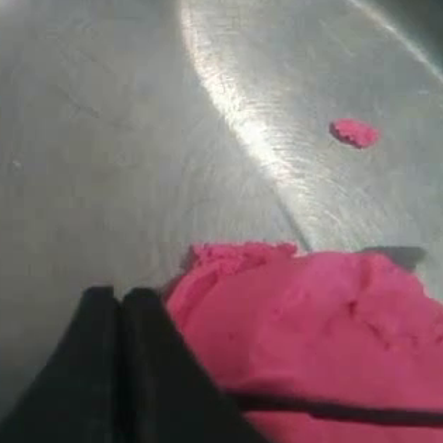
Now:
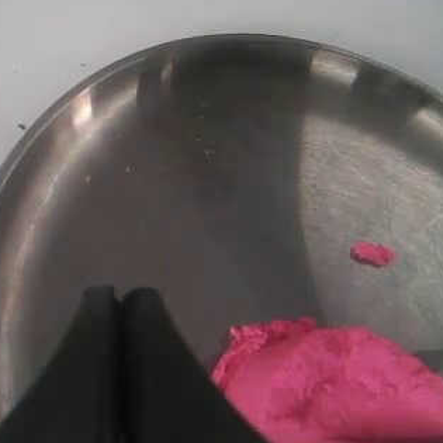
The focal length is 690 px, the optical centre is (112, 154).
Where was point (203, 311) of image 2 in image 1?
[162, 183]
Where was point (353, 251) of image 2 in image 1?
[334, 126]
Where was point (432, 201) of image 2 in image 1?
[414, 82]
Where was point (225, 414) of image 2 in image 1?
on the gripper
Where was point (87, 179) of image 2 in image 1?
out of view
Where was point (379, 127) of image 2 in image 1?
out of view
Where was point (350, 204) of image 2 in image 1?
[331, 74]
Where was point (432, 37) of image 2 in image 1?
out of view
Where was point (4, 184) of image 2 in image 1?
out of view
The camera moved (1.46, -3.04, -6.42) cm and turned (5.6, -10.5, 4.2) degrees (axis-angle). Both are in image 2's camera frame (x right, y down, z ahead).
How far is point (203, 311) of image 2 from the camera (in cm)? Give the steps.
In image 1: (162, 183)
Lens distortion: small
With the camera's turn undone = (162, 183) rotated by (-5.6, 10.5, -4.2) degrees = (298, 244)
Shift in x = 298 − 203 = 95 px
Pixels from centre = 298 − 112 = 186 px
Depth = (focal length × move right − pixels from centre × move ahead) ÷ shift = (690 × 1.46 − 186 × (-6.42)) ÷ 95 = (1007.4 − (-1194.12)) ÷ 95 = 2201.52 ÷ 95 = 23.2 cm
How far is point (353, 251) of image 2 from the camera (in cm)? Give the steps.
In image 1: (334, 126)
Lens distortion: small
With the camera's turn undone = (334, 126) rotated by (-5.6, 10.5, -4.2) degrees = (484, 172)
Shift in x = 484 − 353 = 131 px
Pixels from centre = 484 − 112 = 372 px
Depth = (focal length × move right − pixels from centre × move ahead) ÷ shift = (690 × 1.46 − 372 × (-6.42)) ÷ 131 = (1007.4 − (-2388.24)) ÷ 131 = 3395.64 ÷ 131 = 25.9 cm
